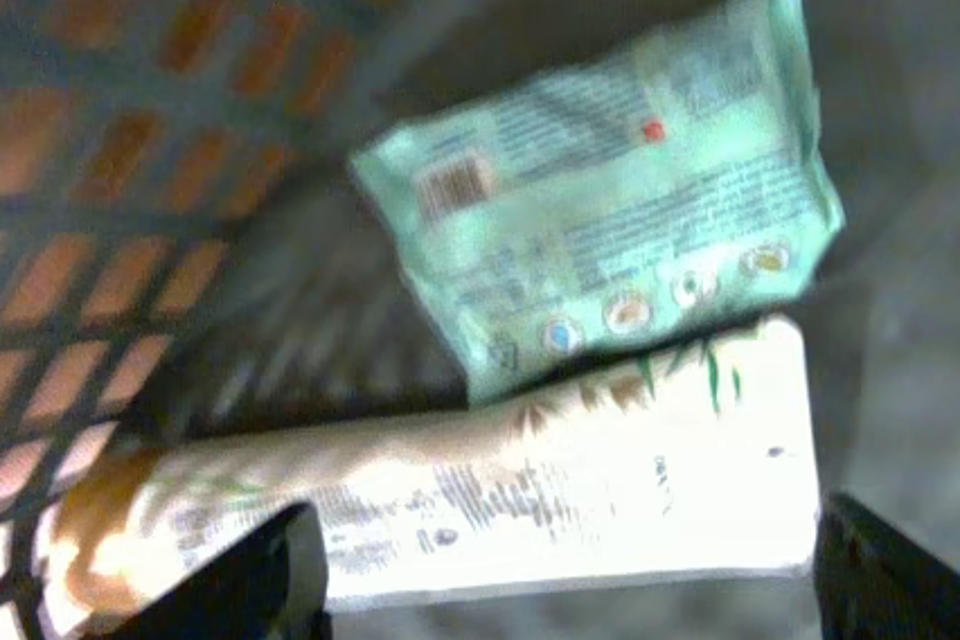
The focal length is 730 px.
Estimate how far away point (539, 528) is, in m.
0.20
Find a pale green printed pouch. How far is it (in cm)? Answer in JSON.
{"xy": [609, 206], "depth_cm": 18.4}
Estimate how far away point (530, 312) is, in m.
0.20
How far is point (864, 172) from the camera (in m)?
0.20
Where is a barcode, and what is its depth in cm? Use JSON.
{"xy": [454, 185], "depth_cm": 19.7}
